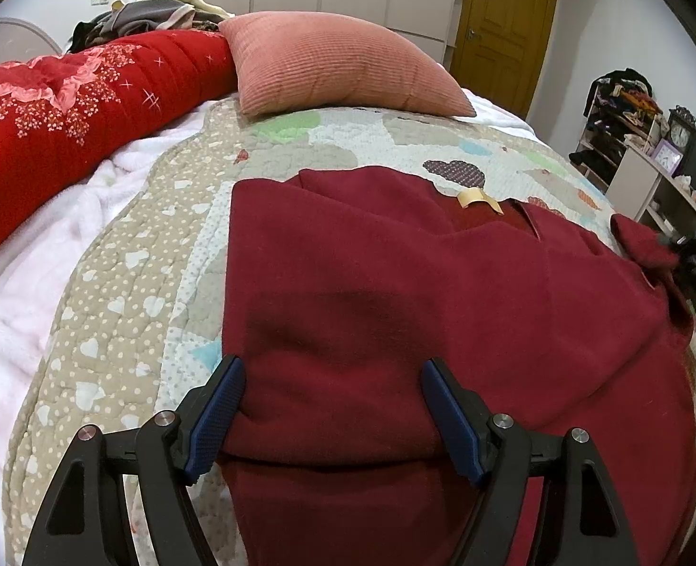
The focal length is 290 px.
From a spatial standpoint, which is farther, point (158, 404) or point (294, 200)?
point (294, 200)

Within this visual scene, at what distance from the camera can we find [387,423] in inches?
3.75

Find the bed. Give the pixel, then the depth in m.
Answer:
(113,283), 0.138 m

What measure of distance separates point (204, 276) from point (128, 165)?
0.765 ft

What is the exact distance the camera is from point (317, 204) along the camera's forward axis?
149 millimetres

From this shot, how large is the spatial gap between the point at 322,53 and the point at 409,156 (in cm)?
19.2

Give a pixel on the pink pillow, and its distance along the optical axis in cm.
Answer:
(336, 64), 31.6 cm

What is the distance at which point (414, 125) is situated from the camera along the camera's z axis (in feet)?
1.213

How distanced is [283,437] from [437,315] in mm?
81

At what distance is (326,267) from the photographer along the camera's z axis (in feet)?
0.419

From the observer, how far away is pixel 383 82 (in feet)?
1.198

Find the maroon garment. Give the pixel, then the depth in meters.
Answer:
[383, 288], 0.124 meters

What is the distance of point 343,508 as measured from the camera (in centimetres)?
8.1

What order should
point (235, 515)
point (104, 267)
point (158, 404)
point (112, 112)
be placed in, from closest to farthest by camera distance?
point (235, 515) < point (158, 404) < point (104, 267) < point (112, 112)

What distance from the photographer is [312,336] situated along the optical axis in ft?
0.373

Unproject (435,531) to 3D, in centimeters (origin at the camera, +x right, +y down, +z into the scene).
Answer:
(3.4, 9.1, 7.6)

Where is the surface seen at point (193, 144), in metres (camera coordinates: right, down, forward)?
(-0.175, -0.161, 0.276)

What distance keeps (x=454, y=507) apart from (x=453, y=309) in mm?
87

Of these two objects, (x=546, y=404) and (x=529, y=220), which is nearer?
(x=546, y=404)

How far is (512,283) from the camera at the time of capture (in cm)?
14.0
